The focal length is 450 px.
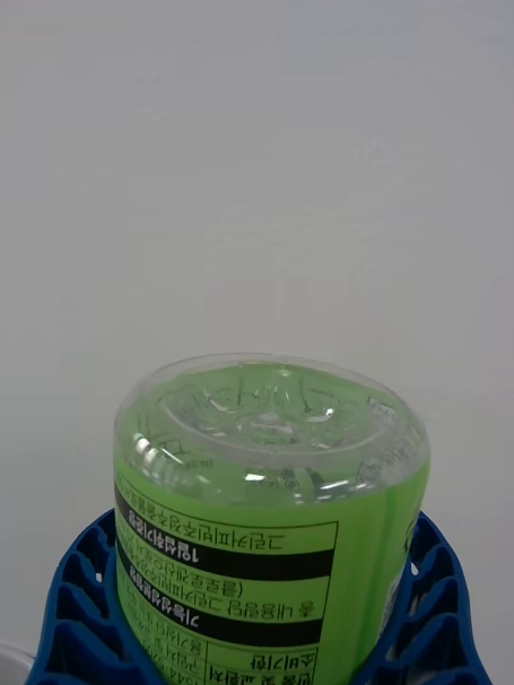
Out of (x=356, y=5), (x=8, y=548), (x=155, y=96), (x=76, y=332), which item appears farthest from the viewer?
(x=8, y=548)

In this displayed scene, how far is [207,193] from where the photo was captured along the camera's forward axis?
22.1cm

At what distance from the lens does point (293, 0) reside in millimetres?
205

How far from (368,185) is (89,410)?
19.0cm

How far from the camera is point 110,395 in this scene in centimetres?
24.8

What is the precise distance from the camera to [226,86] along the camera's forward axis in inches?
8.44

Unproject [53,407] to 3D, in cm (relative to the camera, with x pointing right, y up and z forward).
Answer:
(-11.9, -3.8, 25.7)

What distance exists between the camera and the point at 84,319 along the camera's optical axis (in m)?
0.247

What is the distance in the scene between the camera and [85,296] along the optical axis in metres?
0.246

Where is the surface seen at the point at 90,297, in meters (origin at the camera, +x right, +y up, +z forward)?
(-0.092, 0.025, 0.245)

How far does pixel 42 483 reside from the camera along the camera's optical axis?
26.4cm

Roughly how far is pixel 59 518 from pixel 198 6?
290mm

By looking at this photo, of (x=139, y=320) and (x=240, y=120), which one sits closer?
(x=240, y=120)

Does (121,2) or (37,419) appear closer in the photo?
(121,2)

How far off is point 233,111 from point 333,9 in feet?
0.202

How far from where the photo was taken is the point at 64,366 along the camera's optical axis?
0.832 ft

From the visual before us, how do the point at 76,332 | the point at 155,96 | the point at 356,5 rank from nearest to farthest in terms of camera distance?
the point at 356,5 < the point at 155,96 < the point at 76,332

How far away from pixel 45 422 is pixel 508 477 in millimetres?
247

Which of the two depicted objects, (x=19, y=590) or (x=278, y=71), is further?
(x=19, y=590)

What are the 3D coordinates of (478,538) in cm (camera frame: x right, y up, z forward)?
(10.3, -9.1, 20.3)

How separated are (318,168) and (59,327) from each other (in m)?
0.164

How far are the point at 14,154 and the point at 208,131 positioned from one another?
4.49 inches

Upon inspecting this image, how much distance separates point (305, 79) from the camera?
20.7 centimetres
